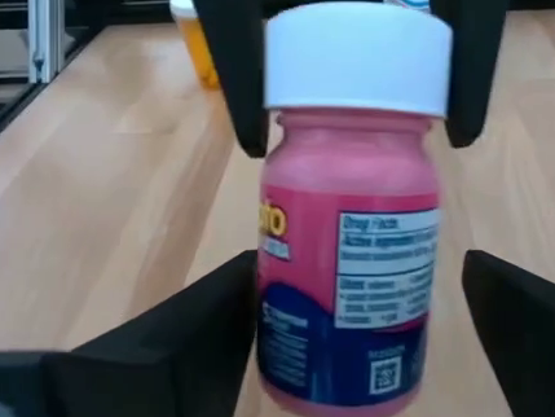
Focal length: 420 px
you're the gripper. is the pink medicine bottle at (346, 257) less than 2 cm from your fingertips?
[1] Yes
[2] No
[2] No
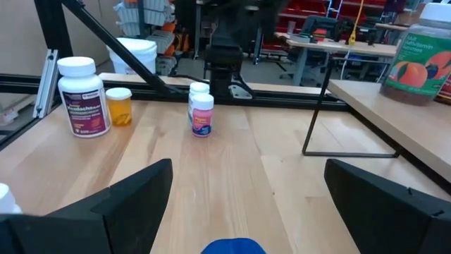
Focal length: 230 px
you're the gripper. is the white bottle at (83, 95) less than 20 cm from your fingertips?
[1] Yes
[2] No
[2] No
